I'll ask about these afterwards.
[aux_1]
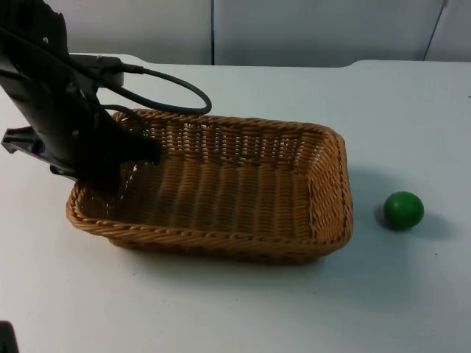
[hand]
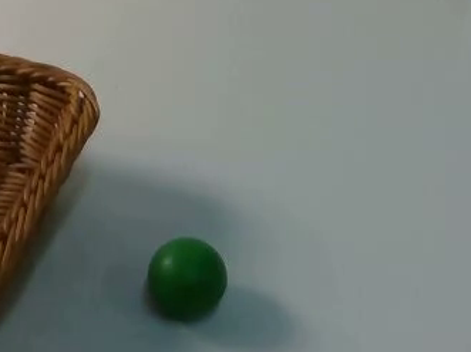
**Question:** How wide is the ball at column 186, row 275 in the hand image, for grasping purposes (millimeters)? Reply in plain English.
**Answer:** 45 mm or so.

